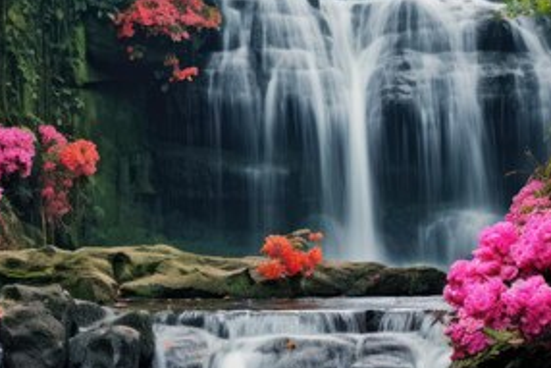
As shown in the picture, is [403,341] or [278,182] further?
[278,182]

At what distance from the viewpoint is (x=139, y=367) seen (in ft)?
25.5

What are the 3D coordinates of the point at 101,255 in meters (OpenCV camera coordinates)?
(-2.21, 0.90, 12.76)

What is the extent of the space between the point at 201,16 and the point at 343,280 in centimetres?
635

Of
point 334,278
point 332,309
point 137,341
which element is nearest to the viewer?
point 137,341

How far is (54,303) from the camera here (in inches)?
330

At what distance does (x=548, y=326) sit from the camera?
519 cm

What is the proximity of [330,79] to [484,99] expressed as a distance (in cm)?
260

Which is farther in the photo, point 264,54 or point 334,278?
point 264,54

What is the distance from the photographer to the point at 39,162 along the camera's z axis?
50.9 feet

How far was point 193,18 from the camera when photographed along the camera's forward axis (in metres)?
17.3

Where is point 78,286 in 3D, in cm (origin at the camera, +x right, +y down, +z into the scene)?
(-220, 113, 1120)

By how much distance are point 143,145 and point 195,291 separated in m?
6.27

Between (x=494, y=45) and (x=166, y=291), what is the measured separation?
27.5ft

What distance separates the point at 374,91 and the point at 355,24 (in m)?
1.63

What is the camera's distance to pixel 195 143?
1804 centimetres

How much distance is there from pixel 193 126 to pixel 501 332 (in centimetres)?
1296

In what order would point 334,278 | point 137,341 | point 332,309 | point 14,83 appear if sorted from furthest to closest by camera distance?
point 14,83 > point 334,278 > point 332,309 > point 137,341

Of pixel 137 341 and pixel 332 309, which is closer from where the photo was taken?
pixel 137 341

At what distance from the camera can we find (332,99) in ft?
58.1

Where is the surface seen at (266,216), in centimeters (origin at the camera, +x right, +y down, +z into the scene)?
(-16, 58, 1795)

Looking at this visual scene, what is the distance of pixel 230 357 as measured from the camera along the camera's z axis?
26.2 feet

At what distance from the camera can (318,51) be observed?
59.5 ft
